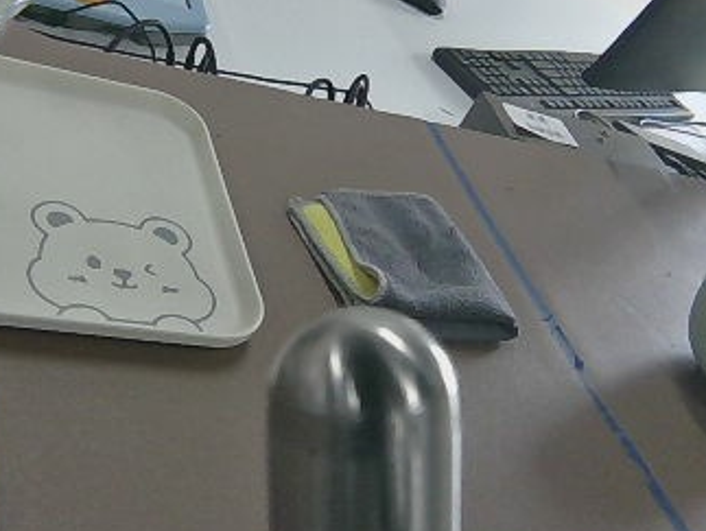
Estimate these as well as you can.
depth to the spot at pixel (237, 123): 0.703 m
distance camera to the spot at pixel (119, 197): 0.581 m
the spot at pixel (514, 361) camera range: 0.647 m
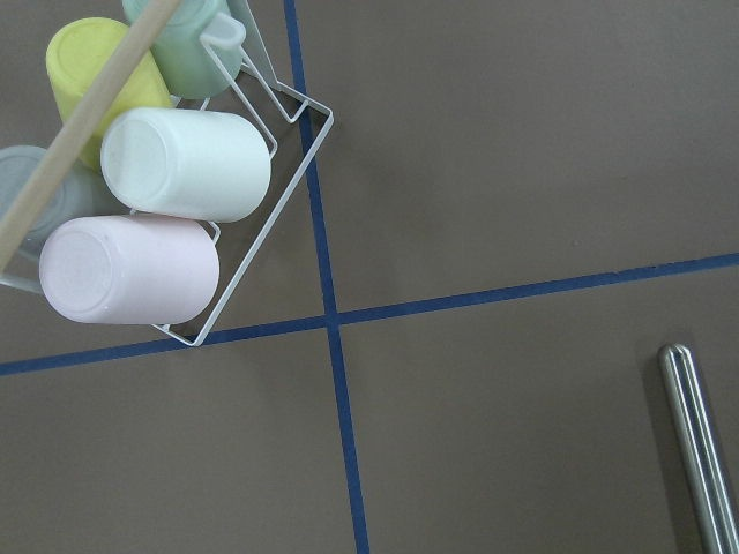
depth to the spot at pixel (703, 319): 0.428 m
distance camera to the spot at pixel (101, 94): 0.290 m
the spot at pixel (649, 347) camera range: 0.425 m
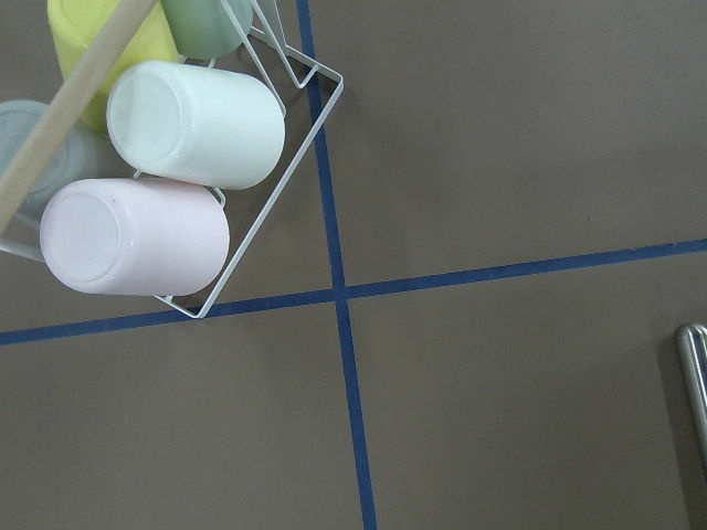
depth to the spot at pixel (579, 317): 0.399 m
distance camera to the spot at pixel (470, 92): 0.424 m
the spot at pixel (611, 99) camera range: 0.421 m
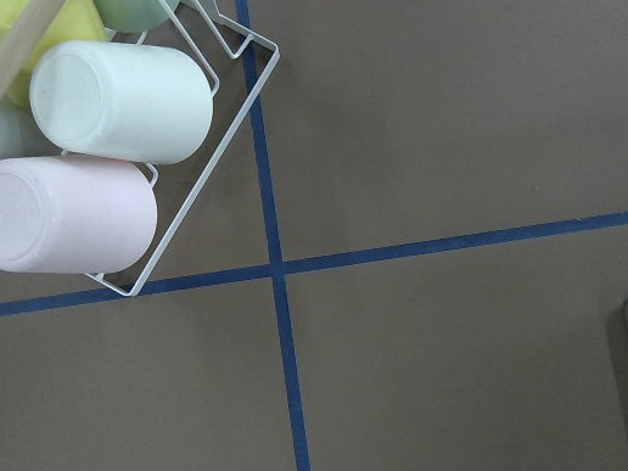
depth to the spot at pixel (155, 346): 0.427 m
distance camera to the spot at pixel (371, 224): 0.435 m
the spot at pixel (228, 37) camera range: 0.458 m
